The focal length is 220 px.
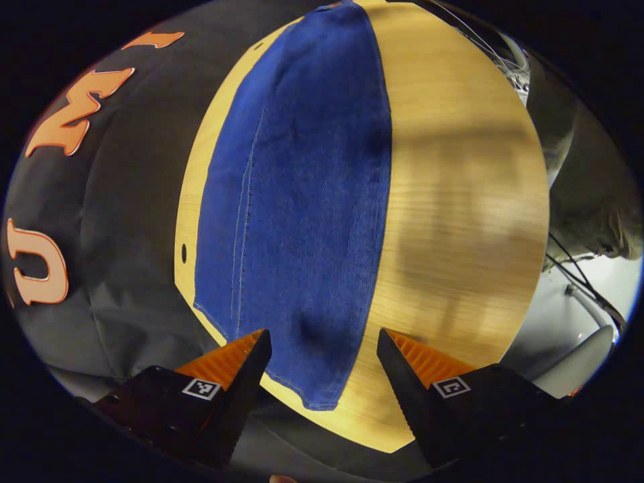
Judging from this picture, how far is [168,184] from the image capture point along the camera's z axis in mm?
424

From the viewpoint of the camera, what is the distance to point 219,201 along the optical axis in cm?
28.5

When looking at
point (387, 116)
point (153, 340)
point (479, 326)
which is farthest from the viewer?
point (153, 340)

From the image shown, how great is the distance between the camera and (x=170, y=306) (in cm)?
45.3

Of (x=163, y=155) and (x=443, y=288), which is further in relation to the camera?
(x=163, y=155)

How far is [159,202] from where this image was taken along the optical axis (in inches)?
16.35

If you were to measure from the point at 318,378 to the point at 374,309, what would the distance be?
10.7cm

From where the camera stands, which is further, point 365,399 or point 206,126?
point 206,126

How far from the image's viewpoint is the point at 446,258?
4.43 inches

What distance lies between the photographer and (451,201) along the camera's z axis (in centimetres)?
11.0

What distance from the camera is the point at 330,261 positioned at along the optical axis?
6.36 inches

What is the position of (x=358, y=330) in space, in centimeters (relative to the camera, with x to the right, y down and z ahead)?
(2.8, 7.6, 14.7)

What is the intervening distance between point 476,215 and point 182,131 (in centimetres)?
63.7

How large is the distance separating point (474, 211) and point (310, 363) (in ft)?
0.642

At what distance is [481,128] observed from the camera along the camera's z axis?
9.1 cm

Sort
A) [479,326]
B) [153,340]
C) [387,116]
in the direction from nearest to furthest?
1. [479,326]
2. [387,116]
3. [153,340]

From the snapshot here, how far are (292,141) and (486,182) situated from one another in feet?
0.570

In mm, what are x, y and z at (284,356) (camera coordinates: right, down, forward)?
(-39, 138, 195)

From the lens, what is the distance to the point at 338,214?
0.159 m

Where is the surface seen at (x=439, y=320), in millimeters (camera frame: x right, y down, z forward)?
(74, 56, 112)

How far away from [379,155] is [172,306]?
615mm

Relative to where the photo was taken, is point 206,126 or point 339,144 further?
point 206,126

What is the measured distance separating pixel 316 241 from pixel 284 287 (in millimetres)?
61
